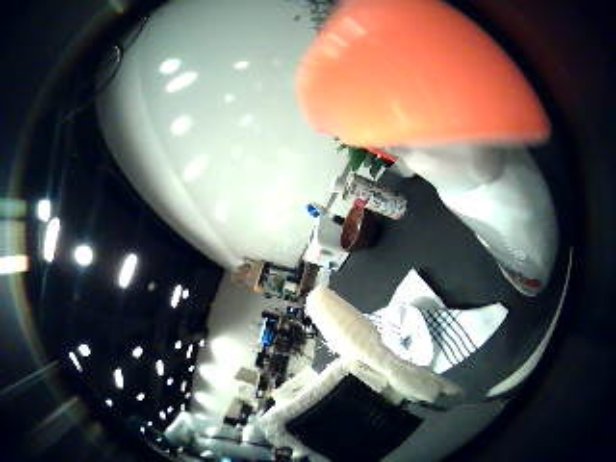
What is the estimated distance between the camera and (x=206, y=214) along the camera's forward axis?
1.490m

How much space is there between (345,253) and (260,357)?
596.8cm

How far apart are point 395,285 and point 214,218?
1787 millimetres

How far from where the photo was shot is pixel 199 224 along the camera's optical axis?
209.8 centimetres

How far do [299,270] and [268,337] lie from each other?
3854 mm

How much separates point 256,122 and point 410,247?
0.746 meters

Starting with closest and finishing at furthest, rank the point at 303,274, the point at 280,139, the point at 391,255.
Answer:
1. the point at 391,255
2. the point at 280,139
3. the point at 303,274

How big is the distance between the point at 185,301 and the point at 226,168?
16.907 feet

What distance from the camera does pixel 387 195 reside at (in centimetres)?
34.7

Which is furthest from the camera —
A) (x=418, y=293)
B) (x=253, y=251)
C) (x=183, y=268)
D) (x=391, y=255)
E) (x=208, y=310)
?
(x=208, y=310)

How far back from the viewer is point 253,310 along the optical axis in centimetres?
506.6

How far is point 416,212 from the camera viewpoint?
1.009 ft

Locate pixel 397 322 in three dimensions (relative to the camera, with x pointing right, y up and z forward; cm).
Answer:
(13.6, -14.0, 17.0)

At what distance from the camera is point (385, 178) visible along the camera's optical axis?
0.515 meters

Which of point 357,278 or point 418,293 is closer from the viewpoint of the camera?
point 418,293

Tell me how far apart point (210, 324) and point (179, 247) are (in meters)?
3.595

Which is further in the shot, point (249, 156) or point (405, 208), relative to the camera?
point (249, 156)

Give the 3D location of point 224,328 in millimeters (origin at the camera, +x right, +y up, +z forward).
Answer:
(-3205, -3930, 4545)

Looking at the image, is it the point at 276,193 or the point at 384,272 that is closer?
the point at 384,272

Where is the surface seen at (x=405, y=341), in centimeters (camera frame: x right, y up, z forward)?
(15.8, -18.0, 16.3)

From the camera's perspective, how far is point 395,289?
0.995 ft

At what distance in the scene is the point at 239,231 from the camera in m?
1.675

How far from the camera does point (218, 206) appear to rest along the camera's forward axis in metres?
1.279
